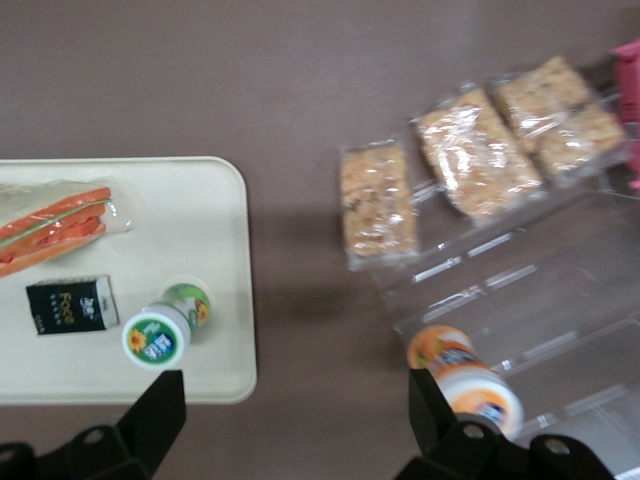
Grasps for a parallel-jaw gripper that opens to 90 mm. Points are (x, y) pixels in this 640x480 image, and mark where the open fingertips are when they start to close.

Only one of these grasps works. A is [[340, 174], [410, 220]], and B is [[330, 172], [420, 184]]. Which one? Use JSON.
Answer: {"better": "B", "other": "finger_hits_object"}

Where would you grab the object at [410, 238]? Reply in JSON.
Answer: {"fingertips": [[331, 206], [422, 197]]}

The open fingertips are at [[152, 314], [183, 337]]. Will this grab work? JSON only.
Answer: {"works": false, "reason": "too_narrow"}

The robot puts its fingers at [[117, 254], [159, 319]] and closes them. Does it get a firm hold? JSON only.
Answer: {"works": false, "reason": "finger_hits_object"}

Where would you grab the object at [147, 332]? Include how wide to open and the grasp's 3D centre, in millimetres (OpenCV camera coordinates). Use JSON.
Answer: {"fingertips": [[136, 298], [198, 352]], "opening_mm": 76, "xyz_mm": [-146, 80, 359]}

